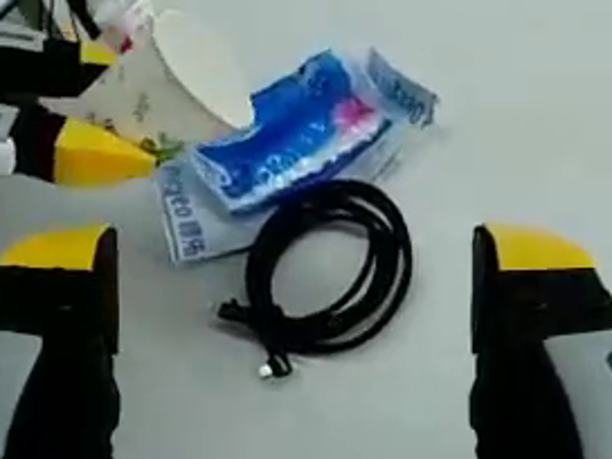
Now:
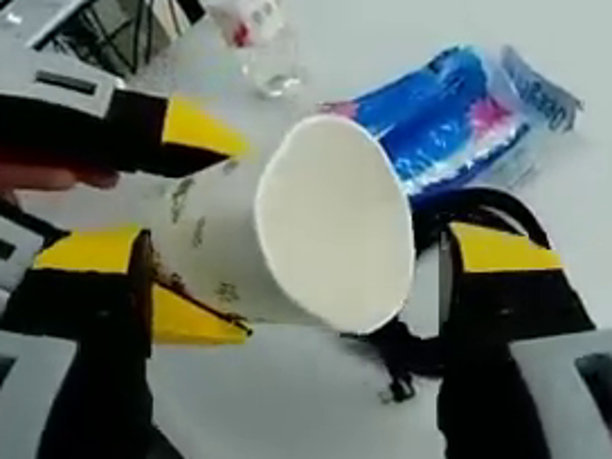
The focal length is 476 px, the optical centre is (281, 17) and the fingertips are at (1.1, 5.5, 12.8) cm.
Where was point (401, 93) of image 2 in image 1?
[273, 97]
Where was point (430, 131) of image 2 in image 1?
[298, 130]
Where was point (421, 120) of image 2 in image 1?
[290, 120]
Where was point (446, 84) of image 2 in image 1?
[310, 85]
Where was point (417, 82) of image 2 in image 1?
[287, 86]
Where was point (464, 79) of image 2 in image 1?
[326, 80]
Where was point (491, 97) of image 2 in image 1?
[355, 97]
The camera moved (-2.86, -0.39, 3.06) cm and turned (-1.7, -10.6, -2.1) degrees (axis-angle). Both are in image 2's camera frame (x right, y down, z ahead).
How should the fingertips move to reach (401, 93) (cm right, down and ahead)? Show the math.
In image 1: (273, 97)
Lens distortion: too large to triangulate
Estimated depth ≈ 33.4 cm
Right of the camera ≈ 8.7 cm
Down from the camera ≈ 5.5 cm
From the fingertips = (right, down, depth) − fingertips = (8.7, 5.5, 33.4) − (1.1, 5.5, 12.8) = (7.6, 0.0, 20.6) cm
Is that point where the fingertips would close? no
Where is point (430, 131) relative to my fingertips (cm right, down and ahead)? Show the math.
In image 1: (298, 130)
Lens distortion: too large to triangulate
Estimated depth ≈ 29.7 cm
Right of the camera ≈ 9.8 cm
Down from the camera ≈ 7.5 cm
From the fingertips = (right, down, depth) − fingertips = (9.8, 7.5, 29.7) − (1.1, 5.5, 12.8) = (8.7, 2.0, 16.9) cm
Is that point where the fingertips would close? no
